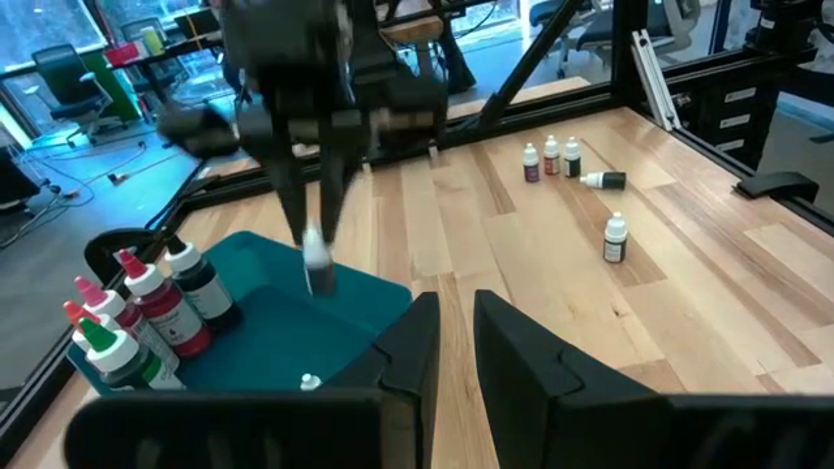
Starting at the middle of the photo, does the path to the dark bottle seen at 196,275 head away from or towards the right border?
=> Away from
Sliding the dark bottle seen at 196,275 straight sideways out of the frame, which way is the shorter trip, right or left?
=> Left
